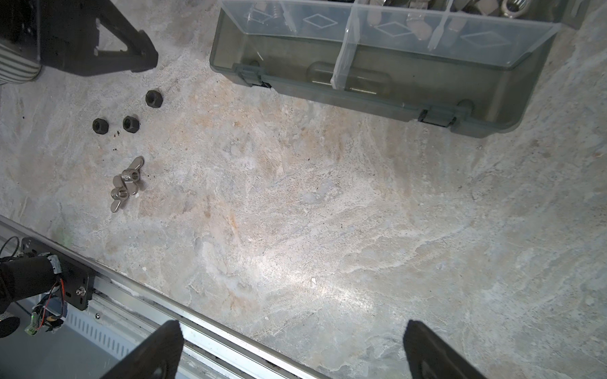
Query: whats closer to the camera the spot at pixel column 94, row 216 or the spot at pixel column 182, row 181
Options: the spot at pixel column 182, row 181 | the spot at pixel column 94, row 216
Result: the spot at pixel column 182, row 181
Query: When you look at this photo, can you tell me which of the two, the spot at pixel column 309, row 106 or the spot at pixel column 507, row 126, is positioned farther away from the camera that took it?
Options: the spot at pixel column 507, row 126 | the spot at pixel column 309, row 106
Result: the spot at pixel column 309, row 106
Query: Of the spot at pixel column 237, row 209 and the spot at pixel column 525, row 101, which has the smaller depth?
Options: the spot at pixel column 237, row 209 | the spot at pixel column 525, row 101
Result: the spot at pixel column 525, row 101
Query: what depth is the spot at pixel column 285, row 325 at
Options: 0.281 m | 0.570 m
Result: 0.281 m
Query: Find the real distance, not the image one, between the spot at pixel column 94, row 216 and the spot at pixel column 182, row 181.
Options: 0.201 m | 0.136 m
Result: 0.201 m
